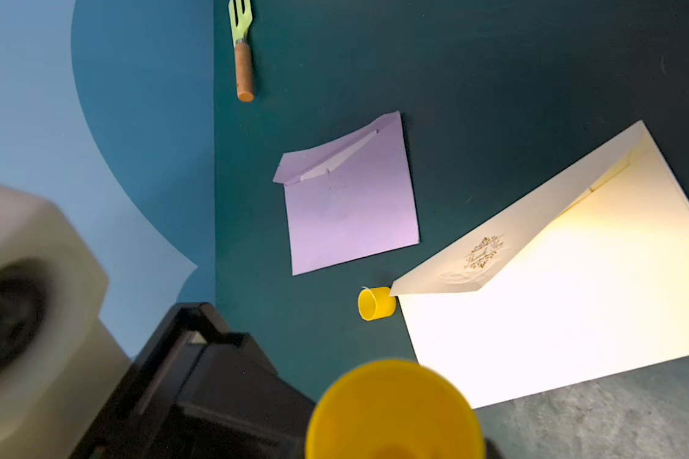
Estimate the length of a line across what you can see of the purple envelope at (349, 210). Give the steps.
Real size ≈ 11.5 cm
Edges: (335, 140), (359, 257)
Size in pixels = √((359 - 335)² + (257 - 140)²) = 119 px
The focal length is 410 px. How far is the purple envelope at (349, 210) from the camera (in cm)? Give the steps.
Depth = focal length · real size / size in pixels = 410 · 11.5 / 119 = 39.6 cm
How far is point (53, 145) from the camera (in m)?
0.58
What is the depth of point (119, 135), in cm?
62.9
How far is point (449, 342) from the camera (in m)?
0.32
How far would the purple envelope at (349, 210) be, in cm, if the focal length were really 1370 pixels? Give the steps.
Depth = focal length · real size / size in pixels = 1370 · 11.5 / 119 = 132.4 cm
